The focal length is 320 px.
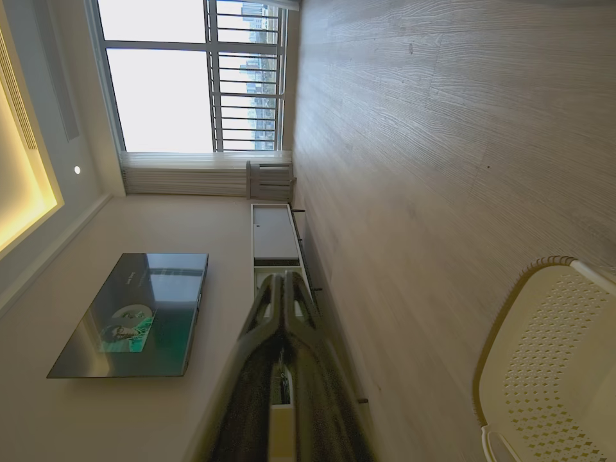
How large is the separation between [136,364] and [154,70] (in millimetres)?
3221

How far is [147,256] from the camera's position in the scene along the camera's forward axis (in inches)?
95.71

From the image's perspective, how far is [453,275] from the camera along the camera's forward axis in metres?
0.822

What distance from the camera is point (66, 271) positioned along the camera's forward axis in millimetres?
2376

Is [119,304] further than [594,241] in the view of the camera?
Yes

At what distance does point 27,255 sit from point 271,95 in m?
2.906

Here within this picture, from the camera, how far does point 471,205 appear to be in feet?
2.464

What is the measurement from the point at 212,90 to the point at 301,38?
1.196m

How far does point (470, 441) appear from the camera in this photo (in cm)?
77.5

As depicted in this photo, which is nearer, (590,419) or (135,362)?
(590,419)

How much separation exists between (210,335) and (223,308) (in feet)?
0.780

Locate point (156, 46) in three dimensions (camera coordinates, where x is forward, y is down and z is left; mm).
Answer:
(3335, -2046, 1669)

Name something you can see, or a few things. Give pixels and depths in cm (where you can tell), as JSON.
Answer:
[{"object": "wall", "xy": [179, 224], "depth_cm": 306.6}, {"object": "television", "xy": [141, 314], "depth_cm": 191.8}, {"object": "bright window", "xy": [159, 84]}]

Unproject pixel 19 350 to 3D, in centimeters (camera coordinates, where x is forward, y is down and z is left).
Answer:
(171.4, 71.6, 172.3)

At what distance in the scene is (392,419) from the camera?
121.9 cm

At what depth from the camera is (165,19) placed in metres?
3.231

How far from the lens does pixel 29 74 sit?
8.685ft

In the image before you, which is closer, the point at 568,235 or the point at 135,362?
the point at 568,235
